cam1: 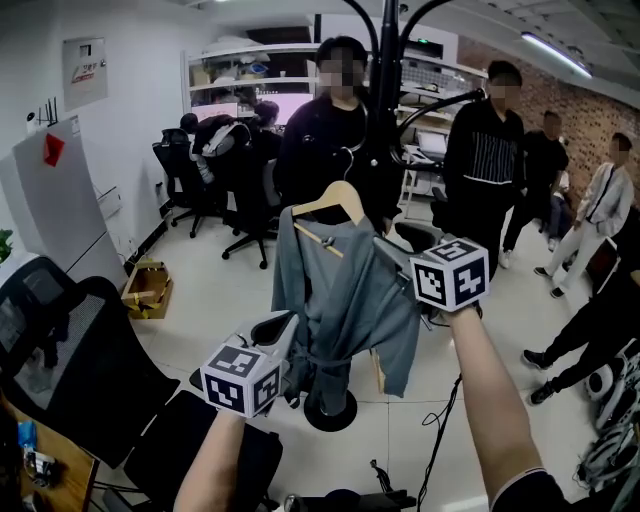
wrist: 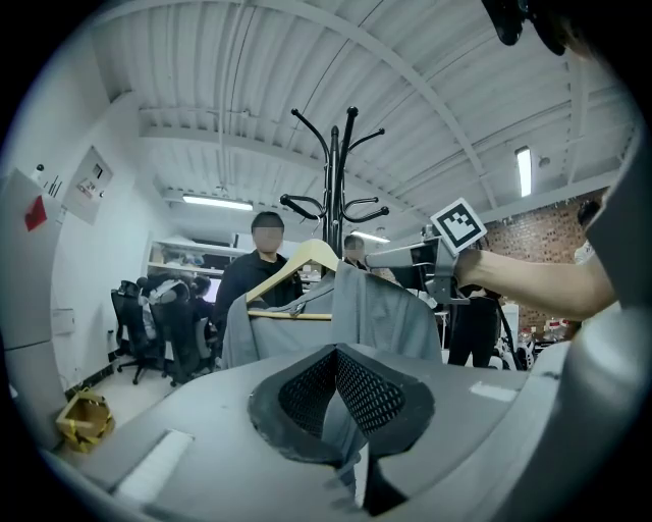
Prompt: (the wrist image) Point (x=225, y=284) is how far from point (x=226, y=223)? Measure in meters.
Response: 3.12

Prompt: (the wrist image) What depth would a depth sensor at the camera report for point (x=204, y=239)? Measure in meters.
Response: 3.15

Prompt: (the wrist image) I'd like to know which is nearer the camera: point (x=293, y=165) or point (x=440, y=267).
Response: point (x=440, y=267)

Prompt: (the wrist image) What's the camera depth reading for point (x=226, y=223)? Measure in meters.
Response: 3.03

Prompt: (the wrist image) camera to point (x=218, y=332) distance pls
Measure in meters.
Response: 0.63

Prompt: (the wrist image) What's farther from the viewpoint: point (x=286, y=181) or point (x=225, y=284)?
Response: point (x=286, y=181)

